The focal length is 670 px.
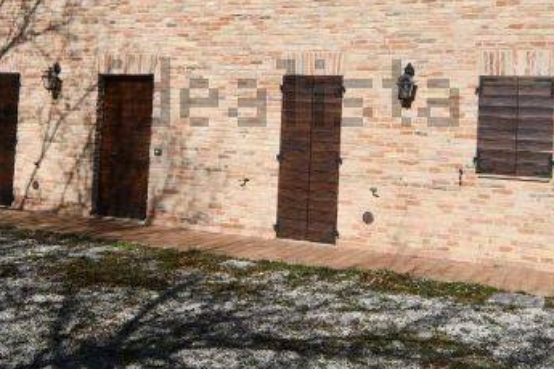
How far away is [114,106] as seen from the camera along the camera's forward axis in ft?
34.6

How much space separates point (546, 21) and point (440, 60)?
1315 mm

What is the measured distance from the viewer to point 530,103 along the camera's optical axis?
7.87 metres

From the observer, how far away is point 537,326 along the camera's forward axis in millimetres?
5982

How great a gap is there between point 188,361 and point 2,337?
1.49 m

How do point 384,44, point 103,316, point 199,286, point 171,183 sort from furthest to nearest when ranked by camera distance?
point 171,183 → point 384,44 → point 199,286 → point 103,316

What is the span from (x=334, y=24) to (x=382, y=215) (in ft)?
8.59

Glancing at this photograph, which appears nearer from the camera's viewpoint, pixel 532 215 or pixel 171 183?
pixel 532 215

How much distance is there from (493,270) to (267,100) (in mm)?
3687

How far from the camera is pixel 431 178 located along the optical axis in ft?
27.7

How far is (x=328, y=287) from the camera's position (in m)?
7.09

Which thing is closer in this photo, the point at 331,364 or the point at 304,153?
the point at 331,364

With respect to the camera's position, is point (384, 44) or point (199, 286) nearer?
point (199, 286)

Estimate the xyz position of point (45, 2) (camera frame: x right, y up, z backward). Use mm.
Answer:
(-3886, 3070, -10939)

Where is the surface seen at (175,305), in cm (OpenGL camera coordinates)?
(-91, -106, -625)

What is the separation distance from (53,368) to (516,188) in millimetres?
5594

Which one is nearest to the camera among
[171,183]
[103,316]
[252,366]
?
[252,366]

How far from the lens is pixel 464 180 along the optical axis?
825cm

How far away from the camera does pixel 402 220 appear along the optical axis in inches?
341

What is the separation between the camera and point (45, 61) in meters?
11.0

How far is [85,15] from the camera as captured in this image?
10591mm

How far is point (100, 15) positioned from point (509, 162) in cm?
660

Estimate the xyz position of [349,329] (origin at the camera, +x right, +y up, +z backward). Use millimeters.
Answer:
(598, -1174, -5748)
